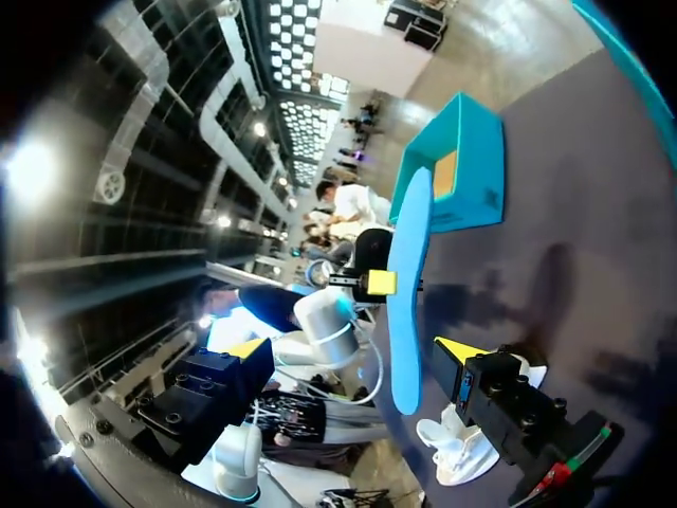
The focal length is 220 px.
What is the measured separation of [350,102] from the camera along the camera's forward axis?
19.563ft

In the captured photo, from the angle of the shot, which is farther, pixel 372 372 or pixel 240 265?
pixel 240 265

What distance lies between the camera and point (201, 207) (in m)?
4.894

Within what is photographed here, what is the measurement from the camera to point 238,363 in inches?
3.01

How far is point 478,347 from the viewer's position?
37.0cm

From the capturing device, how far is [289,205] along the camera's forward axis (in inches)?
298.53

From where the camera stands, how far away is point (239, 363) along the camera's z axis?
77mm

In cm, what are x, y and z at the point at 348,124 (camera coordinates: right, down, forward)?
(-17.1, -456.2, 649.6)

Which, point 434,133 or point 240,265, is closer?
point 434,133

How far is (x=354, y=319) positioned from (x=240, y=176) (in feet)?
23.470

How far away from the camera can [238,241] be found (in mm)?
6865

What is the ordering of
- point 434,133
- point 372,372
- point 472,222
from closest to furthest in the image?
point 472,222
point 434,133
point 372,372

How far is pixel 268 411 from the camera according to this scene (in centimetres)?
132.7

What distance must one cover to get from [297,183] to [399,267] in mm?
8228

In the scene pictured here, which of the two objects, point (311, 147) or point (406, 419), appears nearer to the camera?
point (406, 419)

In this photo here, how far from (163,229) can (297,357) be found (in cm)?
535.0

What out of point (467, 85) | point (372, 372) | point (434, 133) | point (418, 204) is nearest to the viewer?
point (418, 204)

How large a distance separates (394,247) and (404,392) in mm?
161

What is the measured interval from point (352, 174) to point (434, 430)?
7.166 metres

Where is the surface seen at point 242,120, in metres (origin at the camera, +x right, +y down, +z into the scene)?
(-3.194, -4.037, 4.908)

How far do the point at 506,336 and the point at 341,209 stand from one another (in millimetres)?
2066

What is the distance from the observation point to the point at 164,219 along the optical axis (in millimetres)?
3620

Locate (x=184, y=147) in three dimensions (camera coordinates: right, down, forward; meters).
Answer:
(-3.720, -2.478, 3.375)
